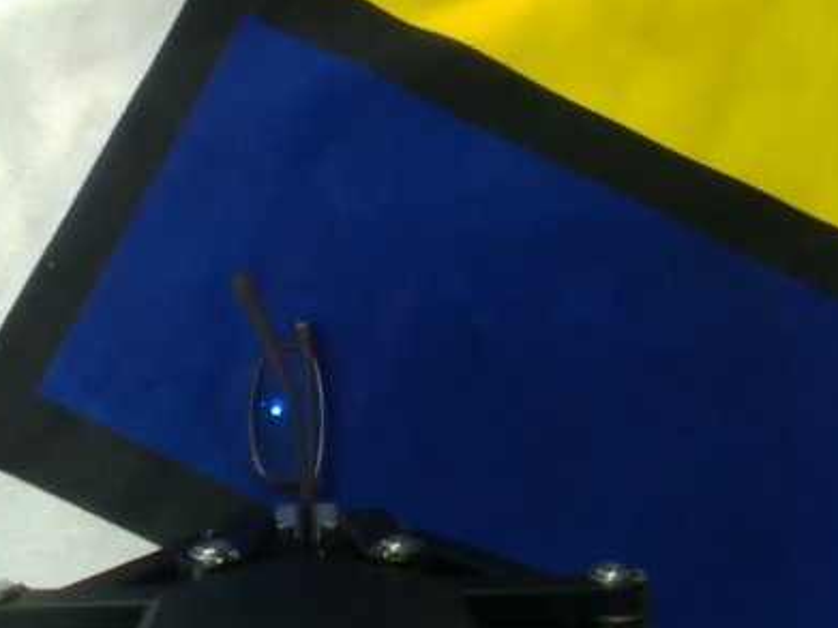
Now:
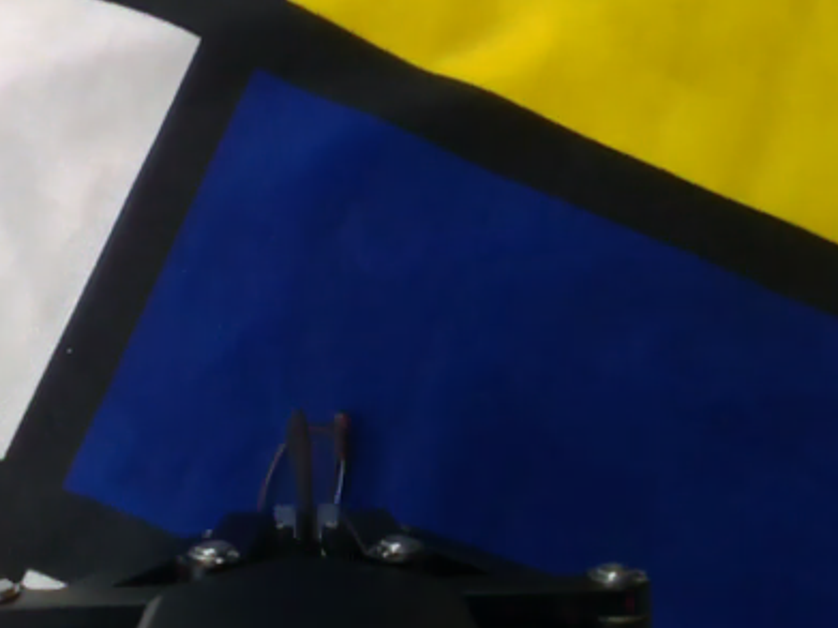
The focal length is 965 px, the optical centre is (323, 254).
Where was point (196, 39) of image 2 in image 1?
out of view
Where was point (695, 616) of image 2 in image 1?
[644, 554]
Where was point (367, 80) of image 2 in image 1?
[352, 30]
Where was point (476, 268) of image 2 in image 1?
[448, 212]
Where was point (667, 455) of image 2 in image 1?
[624, 399]
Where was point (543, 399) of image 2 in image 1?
[506, 339]
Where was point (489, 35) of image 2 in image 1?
out of view
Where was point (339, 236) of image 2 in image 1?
[318, 174]
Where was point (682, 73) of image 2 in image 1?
[655, 42]
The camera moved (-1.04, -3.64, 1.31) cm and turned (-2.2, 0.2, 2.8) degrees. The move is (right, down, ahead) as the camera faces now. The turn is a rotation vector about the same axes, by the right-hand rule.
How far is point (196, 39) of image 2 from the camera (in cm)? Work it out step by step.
In image 1: out of view, so can't triangulate
Depth ≈ 34.3 cm
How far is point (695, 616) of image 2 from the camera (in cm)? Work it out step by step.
In image 1: (644, 554)
Lens distortion: small
With the camera's turn undone = (644, 554) rotated by (2.2, -0.2, -2.8) degrees = (650, 498)
Disparity in y = 498 − 616 = -118 px
Pixels from centre = 498 − 254 = 244 px
Depth = (focal length × move down − pixels from centre × move ahead) / disparity = (965 × (-3.64) − 244 × 1.31) / (-118) = (-3512.6 − 319.64) / (-118) = -3832.24 / (-118) = 32.5 cm
